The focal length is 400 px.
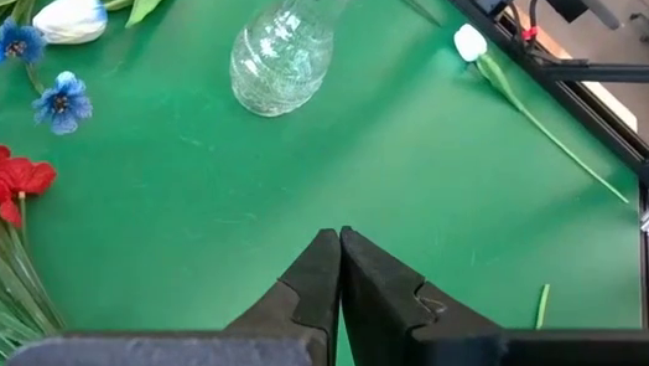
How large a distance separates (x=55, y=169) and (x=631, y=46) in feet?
15.666

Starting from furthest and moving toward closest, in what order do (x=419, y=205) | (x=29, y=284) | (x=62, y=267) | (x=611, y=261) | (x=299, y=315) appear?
(x=611, y=261) > (x=419, y=205) > (x=62, y=267) > (x=29, y=284) > (x=299, y=315)

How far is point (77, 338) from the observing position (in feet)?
0.111

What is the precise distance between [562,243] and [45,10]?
0.533m

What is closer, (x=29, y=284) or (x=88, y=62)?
(x=29, y=284)

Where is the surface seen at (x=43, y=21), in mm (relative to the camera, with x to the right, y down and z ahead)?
(-186, -107, 253)

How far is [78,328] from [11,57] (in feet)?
0.606

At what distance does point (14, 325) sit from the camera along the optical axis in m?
0.180

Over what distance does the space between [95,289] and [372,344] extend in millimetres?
205

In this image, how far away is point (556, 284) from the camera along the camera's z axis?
42.8 cm

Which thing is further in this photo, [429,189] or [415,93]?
[415,93]

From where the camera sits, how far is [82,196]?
9.44 inches

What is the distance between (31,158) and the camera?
9.25 inches

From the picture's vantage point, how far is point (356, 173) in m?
0.358

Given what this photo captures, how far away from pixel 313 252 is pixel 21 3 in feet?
1.012

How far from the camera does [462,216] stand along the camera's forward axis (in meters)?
0.401

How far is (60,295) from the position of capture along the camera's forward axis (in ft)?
0.699

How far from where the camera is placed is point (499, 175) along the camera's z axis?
0.463 meters

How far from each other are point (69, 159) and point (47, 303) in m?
0.094

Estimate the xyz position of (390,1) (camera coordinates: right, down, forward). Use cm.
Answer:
(8.5, -23.4, 51.8)

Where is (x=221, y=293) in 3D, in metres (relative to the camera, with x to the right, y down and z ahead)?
(-0.067, 0.071, 0.256)

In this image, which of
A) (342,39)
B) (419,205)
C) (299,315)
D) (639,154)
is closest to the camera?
(299,315)
